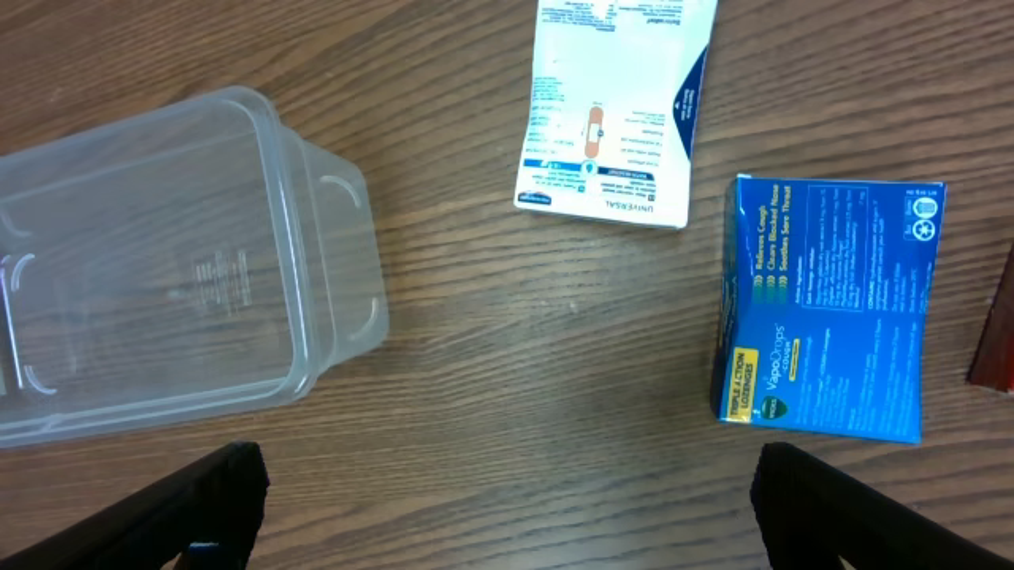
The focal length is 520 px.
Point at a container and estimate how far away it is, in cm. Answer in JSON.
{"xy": [192, 277], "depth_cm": 33.5}
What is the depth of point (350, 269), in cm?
26.1
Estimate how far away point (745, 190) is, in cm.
23.1
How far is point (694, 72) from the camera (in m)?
0.23
